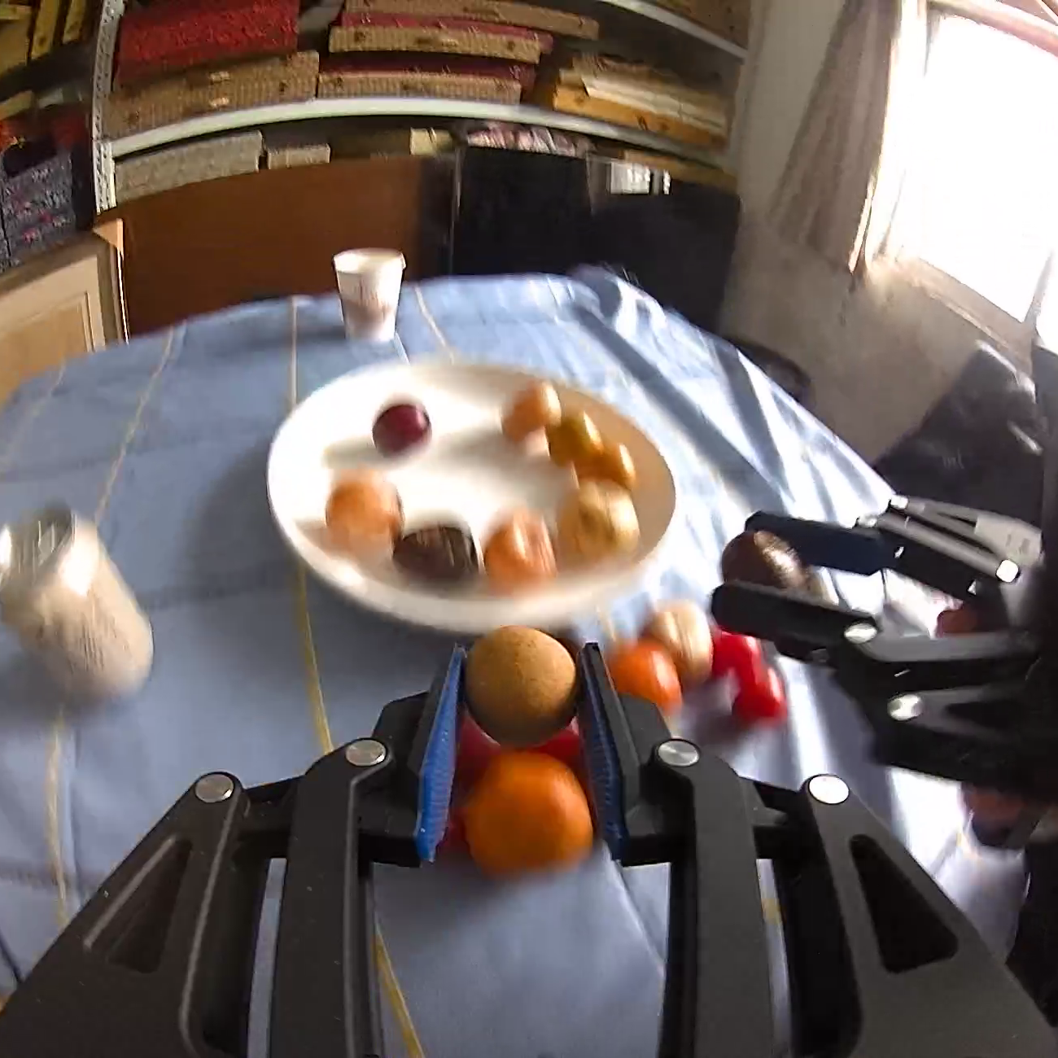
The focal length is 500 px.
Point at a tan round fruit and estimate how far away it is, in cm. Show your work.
Position in the image: (522, 686)
Edges: (520, 627), (520, 748)
Apparent size = 748 - 627 = 121 px
Physical size ≈ 2.9 cm
Depth = focal length · physical size / apparent size = 500 · 2.9 / 121 = 12.0 cm
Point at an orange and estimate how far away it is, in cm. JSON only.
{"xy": [528, 810], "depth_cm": 15.8}
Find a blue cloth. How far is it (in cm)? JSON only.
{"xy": [160, 455], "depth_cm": 31.7}
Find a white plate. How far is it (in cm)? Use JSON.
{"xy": [315, 521], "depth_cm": 26.9}
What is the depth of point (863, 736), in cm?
21.9
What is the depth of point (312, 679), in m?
0.221
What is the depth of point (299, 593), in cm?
25.4
